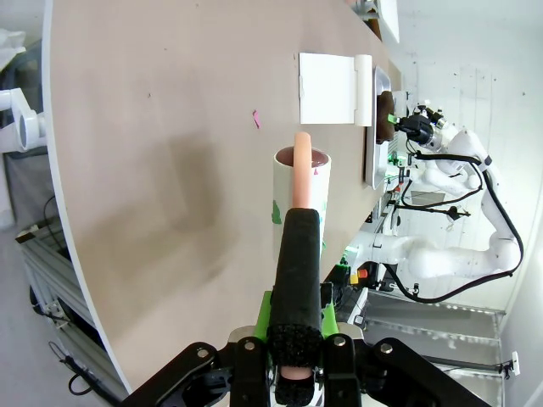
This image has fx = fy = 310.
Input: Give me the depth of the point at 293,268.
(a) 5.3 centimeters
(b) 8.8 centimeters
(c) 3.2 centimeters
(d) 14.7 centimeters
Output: d
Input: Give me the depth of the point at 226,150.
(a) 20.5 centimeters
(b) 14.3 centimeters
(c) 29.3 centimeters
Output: c
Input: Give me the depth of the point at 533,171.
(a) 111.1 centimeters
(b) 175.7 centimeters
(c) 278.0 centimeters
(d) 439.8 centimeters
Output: c
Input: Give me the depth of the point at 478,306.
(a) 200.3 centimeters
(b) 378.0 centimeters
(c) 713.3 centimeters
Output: b
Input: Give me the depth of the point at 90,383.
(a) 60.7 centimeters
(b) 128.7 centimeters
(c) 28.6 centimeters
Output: a
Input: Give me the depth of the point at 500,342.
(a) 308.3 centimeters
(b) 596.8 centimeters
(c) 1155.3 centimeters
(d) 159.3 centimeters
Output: a
